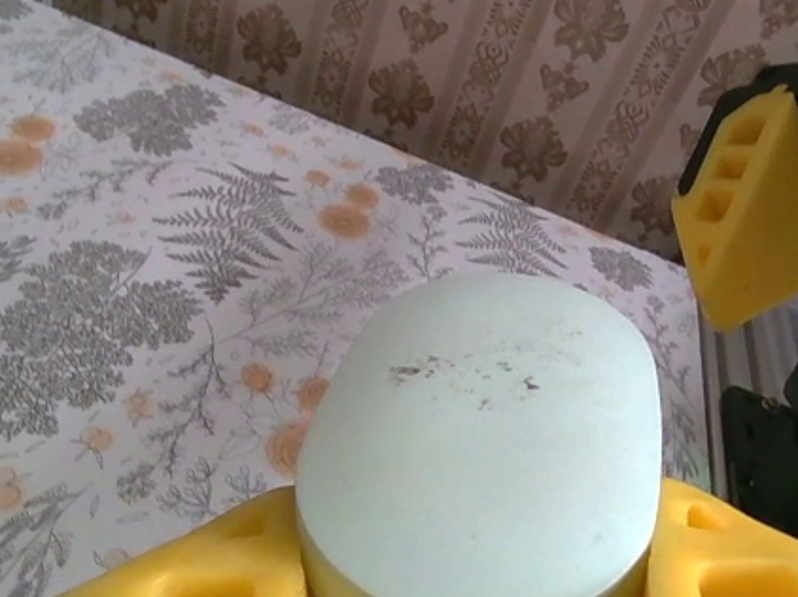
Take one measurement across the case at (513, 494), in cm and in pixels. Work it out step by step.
Physical size ≈ 3.7 cm
Endpoints: (297, 494), (659, 494)
Apparent size = 659 − 297 = 362 px
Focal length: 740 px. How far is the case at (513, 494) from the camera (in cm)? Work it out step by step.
Distance from the camera = focal length × physical size ÷ apparent size = 740 × 3.7 ÷ 362 = 7.6 cm
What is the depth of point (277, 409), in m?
0.427
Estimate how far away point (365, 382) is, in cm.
8.7
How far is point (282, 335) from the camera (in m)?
0.470
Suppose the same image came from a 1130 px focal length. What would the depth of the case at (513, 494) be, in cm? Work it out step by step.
Distance from the camera = focal length × physical size ÷ apparent size = 1130 × 3.7 ÷ 362 = 11.5 cm
